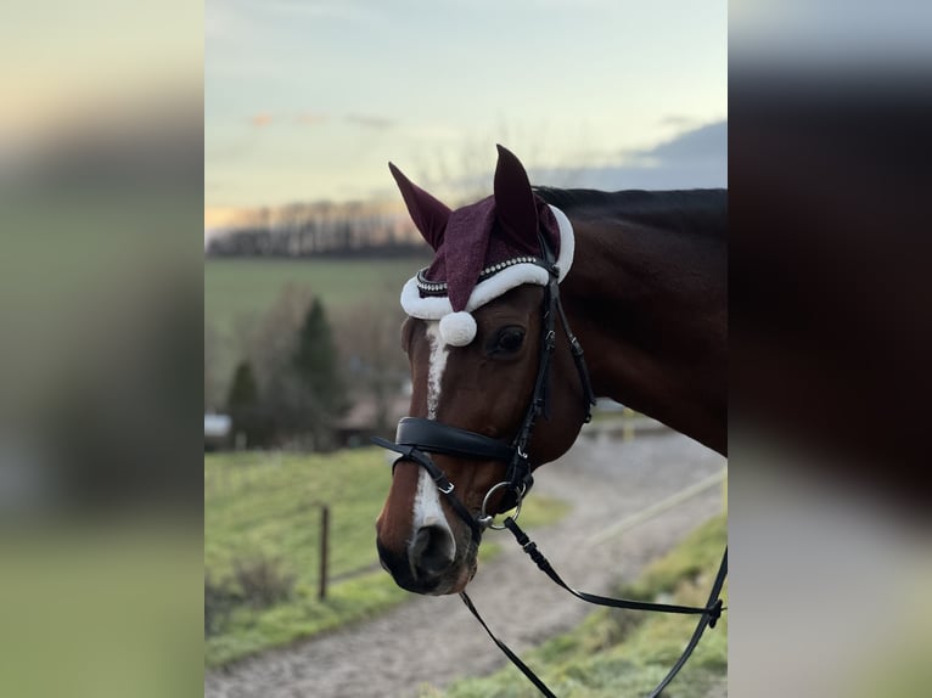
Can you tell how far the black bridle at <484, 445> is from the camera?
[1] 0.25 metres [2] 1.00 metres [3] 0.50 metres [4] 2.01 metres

4

